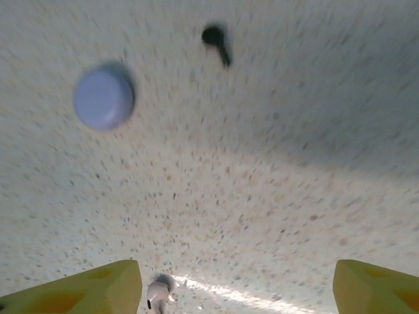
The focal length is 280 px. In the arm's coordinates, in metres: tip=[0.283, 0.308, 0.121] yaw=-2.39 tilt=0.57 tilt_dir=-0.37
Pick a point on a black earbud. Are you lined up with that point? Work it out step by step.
Black earbud: at (218, 42)
Where the gripper would land: (277, 225)
Gap right in the picture ≈ -0.039 m
Gap up in the picture ≈ 0.131 m
Picture right, in the arm's axes = (cos(yaw), sin(yaw)) = (cos(-2.39), sin(-2.39)) = (-0.731, -0.683)
Picture up, in the arm's axes = (-sin(yaw), cos(yaw)) = (0.683, -0.731)
Move = gap right × picture right + gap up × picture up = -0.039 × (-0.731, -0.683) + 0.131 × (0.683, -0.731) = (0.118, -0.069) m
Target = tip + move = (0.283, 0.308) + (0.118, -0.069) = (0.401, 0.239) m
Distance to move = √(0.118² + (-0.069)²) = 0.137 m
Lined up (within 0.02 m)? 0.137 ≥ 0.02, so no
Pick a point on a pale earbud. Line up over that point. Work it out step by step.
Pale earbud: at (157, 295)
Where the gripper would land: (277, 225)
Gap right in the picture ≈ -0.091 m
Gap up in the picture ≈ -0.055 m
Picture right, in the arm's axes = (cos(yaw), sin(yaw)) = (cos(-2.39), sin(-2.39)) = (-0.731, -0.683)
Picture up, in the arm's axes = (-sin(yaw), cos(yaw)) = (0.683, -0.731)
Move = gap right × picture right + gap up × picture up = -0.091 × (-0.731, -0.683) + (-0.055) × (0.683, -0.731) = (0.029, 0.102) m
Target = tip + move = (0.283, 0.308) + (0.029, 0.102) = (0.312, 0.410) m
Distance to move = √(0.029² + 0.102²) = 0.106 m
Lined up to begin with (within 0.02 m)? 0.106 ≥ 0.02, so no
